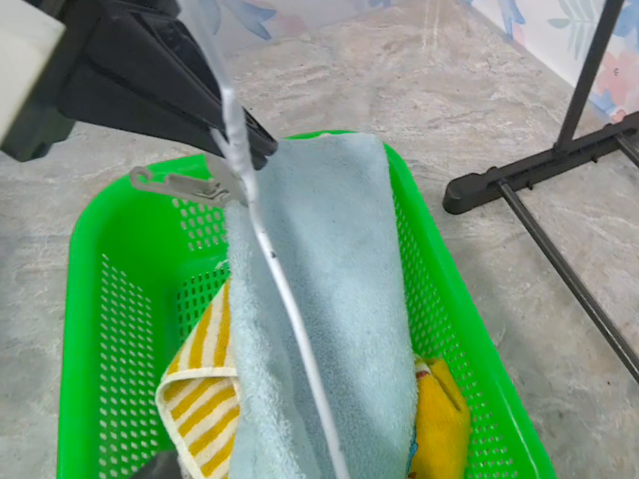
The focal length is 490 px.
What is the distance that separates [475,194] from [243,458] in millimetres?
324

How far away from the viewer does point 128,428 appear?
0.377 meters

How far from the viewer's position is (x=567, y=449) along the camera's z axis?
38.0cm

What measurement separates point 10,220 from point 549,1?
701mm

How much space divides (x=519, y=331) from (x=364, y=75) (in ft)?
1.299

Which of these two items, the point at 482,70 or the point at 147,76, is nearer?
the point at 147,76

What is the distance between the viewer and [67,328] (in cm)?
37.4

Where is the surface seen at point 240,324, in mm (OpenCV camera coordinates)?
(-42, 46, 316)

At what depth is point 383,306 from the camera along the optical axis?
35.7cm

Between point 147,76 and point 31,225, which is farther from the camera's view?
point 31,225

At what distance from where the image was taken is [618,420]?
38.5 centimetres

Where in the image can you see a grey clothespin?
(175, 185)

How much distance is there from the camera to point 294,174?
1.267 feet

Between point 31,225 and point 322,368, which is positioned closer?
point 322,368

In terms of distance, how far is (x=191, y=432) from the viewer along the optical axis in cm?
37.5

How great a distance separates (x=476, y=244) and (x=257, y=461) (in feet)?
0.944

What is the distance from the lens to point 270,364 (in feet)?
0.992

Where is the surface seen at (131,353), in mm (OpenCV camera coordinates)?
(-130, 76, 413)
